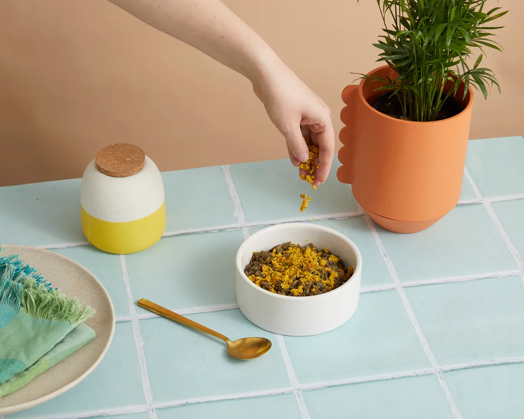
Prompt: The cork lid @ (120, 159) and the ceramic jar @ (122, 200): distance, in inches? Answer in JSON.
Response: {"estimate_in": 1.8}

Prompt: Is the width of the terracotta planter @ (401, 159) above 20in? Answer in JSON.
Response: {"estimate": false}

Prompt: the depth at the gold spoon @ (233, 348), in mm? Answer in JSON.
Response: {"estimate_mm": 983}

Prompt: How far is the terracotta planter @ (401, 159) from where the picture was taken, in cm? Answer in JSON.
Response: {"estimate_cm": 105.9}

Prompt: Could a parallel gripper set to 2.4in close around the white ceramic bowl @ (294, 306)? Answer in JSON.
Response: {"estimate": false}

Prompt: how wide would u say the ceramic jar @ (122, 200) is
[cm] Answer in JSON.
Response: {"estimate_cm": 9.4}

